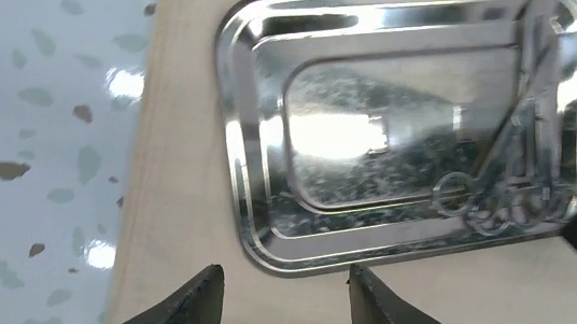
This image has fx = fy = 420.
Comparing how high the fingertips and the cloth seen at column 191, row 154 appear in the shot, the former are lower.
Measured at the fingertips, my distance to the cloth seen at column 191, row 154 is 12.8 cm.
